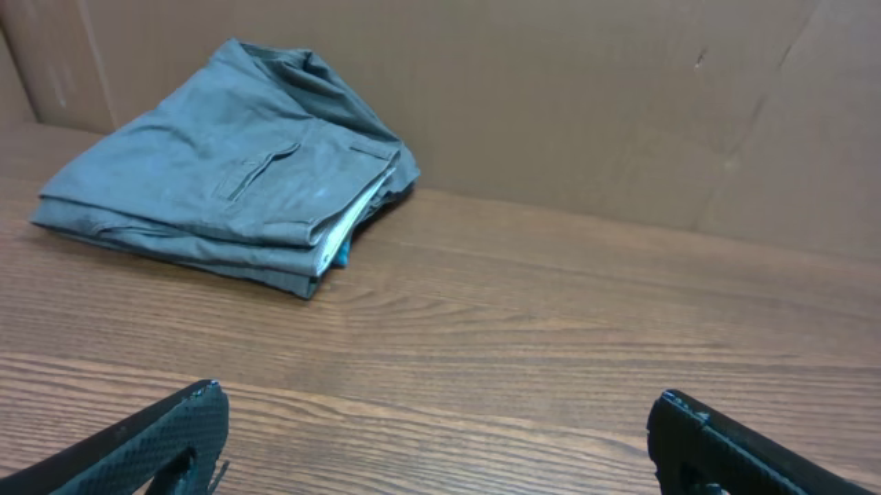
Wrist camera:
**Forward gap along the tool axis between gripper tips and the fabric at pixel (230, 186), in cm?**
31.3

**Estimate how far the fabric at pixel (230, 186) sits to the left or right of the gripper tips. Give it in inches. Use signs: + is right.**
-7.5

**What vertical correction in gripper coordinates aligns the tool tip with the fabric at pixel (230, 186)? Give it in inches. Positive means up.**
-2.1

